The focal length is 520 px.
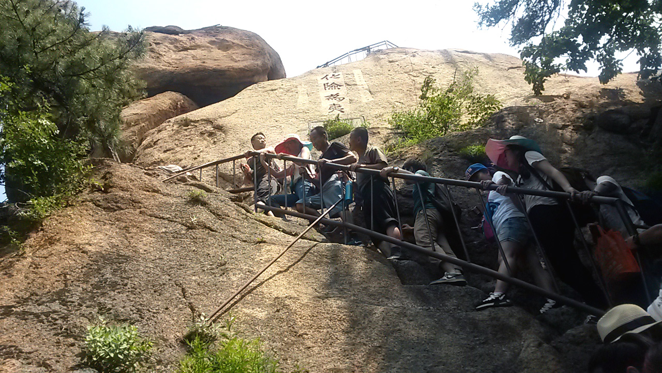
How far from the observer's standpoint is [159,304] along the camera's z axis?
4.73 meters

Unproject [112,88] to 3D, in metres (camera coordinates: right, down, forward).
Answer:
(-3.14, -1.41, 7.50)

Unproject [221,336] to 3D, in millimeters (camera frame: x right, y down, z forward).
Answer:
(-920, 1264, 4383)

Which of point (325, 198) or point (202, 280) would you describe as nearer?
point (202, 280)

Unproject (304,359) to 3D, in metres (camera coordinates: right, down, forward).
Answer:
(-0.22, 1.42, 4.29)

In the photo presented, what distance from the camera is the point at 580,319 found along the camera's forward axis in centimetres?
459

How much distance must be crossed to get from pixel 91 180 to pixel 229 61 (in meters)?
11.3

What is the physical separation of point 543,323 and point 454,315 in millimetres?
781

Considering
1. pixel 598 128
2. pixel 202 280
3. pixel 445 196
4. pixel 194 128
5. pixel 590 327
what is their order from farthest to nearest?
pixel 194 128 → pixel 598 128 → pixel 445 196 → pixel 202 280 → pixel 590 327

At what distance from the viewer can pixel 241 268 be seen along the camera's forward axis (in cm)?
537

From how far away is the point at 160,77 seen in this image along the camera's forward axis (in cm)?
1577

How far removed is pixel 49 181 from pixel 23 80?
143 centimetres

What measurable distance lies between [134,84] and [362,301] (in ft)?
17.8

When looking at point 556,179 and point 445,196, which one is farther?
point 445,196

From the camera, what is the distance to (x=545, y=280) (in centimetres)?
471

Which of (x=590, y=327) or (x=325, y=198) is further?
(x=325, y=198)

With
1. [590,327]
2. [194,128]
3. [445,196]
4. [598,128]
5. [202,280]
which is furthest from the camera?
[194,128]

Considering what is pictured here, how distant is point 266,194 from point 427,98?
20.6 feet

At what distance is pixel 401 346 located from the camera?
4379 millimetres

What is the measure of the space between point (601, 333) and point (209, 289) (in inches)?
132

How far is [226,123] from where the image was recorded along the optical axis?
13531mm

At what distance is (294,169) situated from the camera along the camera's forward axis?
7.68 meters

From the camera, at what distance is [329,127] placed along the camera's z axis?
12477mm
